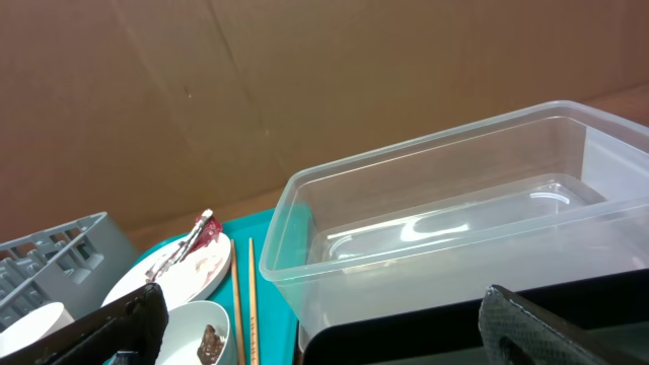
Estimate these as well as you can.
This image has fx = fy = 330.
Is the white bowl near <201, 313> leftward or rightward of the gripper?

left

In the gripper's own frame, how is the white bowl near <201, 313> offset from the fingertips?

left 12.3 cm, then down 18.9 cm, then forward 17.4 cm

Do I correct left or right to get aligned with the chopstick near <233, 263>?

left

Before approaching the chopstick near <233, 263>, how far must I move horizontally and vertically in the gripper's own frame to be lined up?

left 12.4 cm, then down 22.1 cm

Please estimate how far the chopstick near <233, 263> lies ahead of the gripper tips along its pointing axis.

29.4 cm

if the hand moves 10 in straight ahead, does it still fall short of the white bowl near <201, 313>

no

